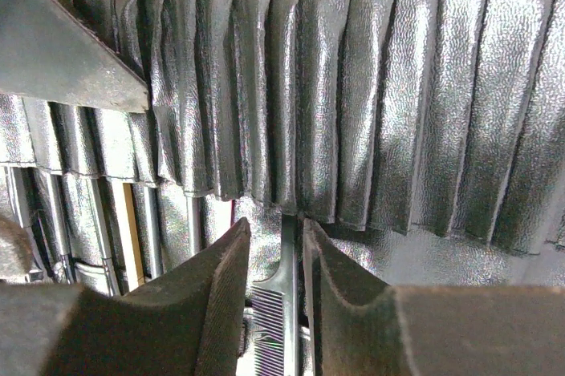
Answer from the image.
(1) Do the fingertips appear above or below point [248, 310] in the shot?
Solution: above
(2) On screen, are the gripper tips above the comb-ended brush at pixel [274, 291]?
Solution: yes
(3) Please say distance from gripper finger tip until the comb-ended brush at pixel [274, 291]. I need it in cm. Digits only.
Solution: 3.5
